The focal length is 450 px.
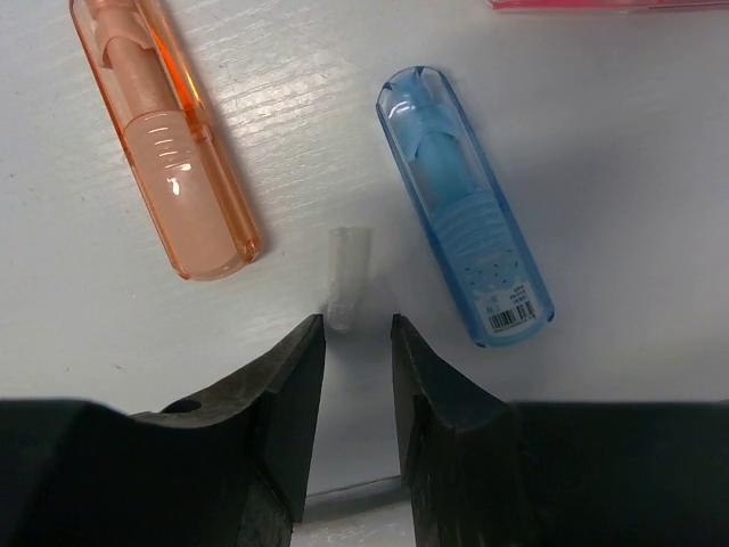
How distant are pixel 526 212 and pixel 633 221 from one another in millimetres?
32

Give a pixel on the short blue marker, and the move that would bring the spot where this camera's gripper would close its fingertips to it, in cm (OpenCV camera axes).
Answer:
[465, 205], offset (3.0, -3.6, -2.9)

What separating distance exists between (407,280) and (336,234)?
0.03 meters

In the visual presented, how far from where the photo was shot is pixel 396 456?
166mm

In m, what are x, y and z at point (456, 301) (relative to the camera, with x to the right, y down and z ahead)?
(0.025, 0.009, 0.135)

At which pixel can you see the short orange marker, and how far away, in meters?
[165, 137], 0.120 meters

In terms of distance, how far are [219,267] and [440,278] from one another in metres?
0.07

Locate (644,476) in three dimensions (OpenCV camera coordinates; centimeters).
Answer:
(1.8, 1.4, 3.0)

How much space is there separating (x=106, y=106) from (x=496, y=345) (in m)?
0.13

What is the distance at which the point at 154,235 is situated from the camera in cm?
14.2

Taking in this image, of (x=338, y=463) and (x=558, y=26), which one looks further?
(x=338, y=463)

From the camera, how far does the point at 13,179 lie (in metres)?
0.14

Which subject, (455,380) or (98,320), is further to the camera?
(98,320)

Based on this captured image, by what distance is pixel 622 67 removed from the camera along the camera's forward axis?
0.12 m

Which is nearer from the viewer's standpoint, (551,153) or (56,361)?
(551,153)

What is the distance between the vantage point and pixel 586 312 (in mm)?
141

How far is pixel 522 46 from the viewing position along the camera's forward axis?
116 millimetres

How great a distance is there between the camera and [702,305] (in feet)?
0.45

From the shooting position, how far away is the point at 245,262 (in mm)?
132
